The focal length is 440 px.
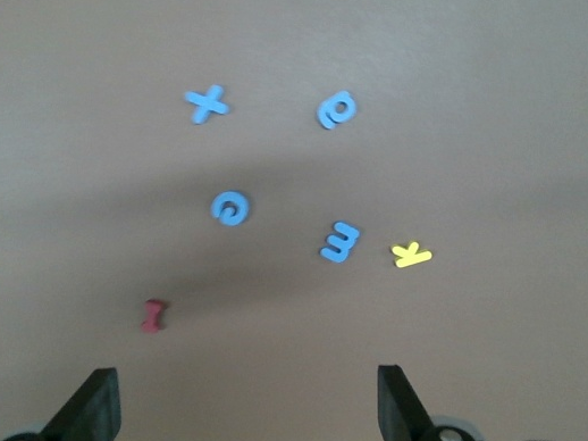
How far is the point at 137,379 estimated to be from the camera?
45.0 centimetres

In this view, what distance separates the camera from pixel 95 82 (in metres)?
0.379

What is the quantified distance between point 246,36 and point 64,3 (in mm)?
159

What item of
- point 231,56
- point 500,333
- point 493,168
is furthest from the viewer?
point 500,333

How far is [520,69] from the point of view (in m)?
0.382

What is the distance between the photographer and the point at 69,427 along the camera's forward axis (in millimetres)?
112

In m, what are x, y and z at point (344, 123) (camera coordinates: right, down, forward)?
(0.045, -0.087, 0.392)

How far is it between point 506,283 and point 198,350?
1.018 feet

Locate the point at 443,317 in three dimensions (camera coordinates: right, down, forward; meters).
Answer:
(0.146, 0.095, 0.438)

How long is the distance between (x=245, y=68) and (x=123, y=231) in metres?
0.190

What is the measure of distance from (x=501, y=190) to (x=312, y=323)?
21.7cm

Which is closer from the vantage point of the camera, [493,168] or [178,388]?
[493,168]

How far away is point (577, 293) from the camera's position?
432 millimetres

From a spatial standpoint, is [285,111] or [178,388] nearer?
[285,111]

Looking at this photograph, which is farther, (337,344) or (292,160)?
(337,344)

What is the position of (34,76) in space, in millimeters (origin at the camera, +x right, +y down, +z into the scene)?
(-231, -128, 377)

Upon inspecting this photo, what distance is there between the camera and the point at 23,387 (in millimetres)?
450

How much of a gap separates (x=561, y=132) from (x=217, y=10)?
0.321 meters

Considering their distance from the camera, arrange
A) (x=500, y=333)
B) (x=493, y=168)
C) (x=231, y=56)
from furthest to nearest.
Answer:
1. (x=500, y=333)
2. (x=493, y=168)
3. (x=231, y=56)

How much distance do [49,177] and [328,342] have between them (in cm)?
31.1

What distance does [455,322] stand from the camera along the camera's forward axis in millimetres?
439

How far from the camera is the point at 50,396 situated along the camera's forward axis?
453 mm

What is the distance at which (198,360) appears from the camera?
446 millimetres
